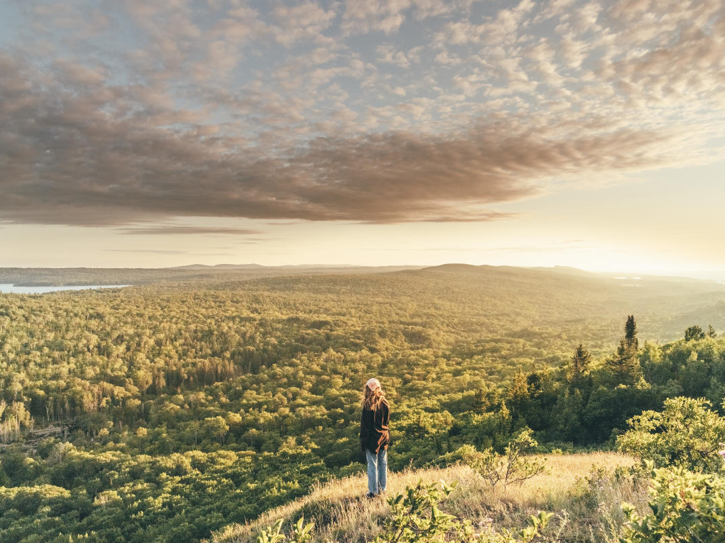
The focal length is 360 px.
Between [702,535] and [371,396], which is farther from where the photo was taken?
[371,396]

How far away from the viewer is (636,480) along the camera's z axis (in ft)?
32.2

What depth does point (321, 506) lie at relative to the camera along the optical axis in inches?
428

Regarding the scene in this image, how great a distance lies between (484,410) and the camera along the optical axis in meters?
62.5

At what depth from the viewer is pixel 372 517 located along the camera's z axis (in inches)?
366

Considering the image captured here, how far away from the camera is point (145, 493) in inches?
2515

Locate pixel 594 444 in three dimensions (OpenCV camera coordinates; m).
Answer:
(31.45, 23.62, 46.80)

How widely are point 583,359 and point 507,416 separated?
19520mm

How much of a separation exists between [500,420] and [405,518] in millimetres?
56709

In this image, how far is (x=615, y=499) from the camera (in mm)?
8104

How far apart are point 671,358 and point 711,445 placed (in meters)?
72.3

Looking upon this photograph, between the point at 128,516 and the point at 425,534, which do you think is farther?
the point at 128,516

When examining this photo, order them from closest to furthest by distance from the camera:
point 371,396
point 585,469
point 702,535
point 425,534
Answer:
1. point 702,535
2. point 425,534
3. point 371,396
4. point 585,469

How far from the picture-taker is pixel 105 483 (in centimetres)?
7258

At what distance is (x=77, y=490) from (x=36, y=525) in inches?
369

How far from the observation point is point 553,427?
53.5m

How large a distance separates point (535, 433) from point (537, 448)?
1528 cm

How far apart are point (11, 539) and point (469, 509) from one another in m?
89.5

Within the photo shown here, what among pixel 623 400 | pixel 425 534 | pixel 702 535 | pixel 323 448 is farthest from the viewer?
pixel 323 448

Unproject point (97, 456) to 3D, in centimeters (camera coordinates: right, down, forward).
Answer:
(-5753, 4075, 8117)

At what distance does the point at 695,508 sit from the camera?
3.73m

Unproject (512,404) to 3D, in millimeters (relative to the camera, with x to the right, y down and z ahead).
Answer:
(25126, 22257, 58196)
